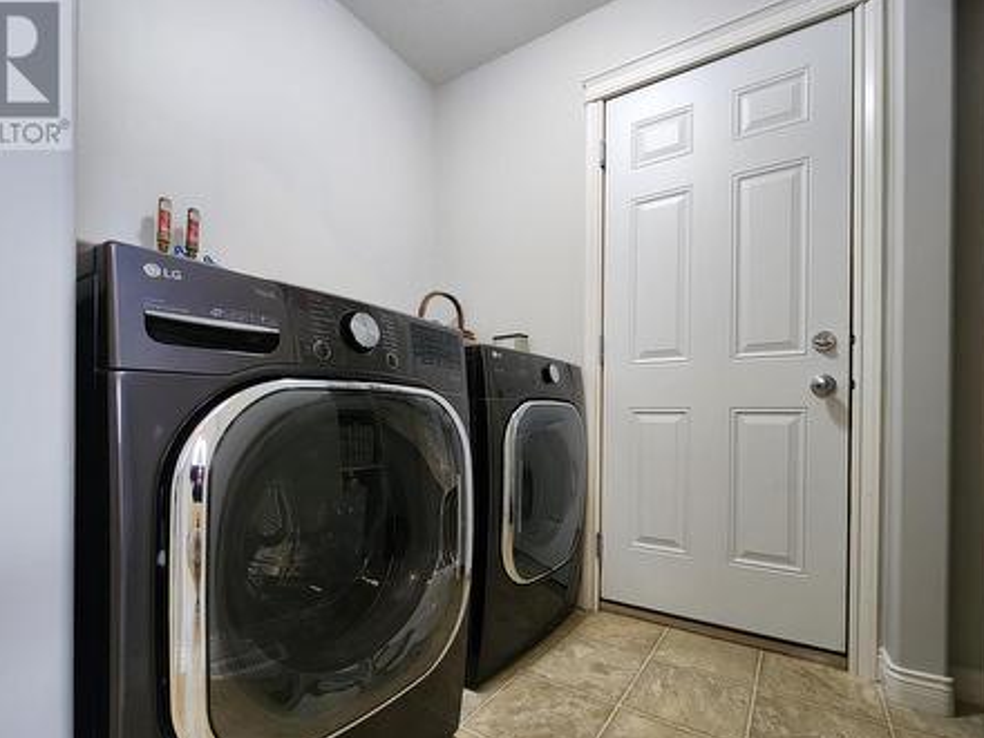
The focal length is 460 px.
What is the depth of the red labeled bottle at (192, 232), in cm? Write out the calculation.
Edge pixels: (194, 207), (191, 258)
Physical span ≈ 13.3 cm
Apparent span = √((194 − 191)² + (258 − 207)²) = 51 px
Distance = focal length × physical span / apparent span = 460 × 13.3 / 51 = 120.0 cm
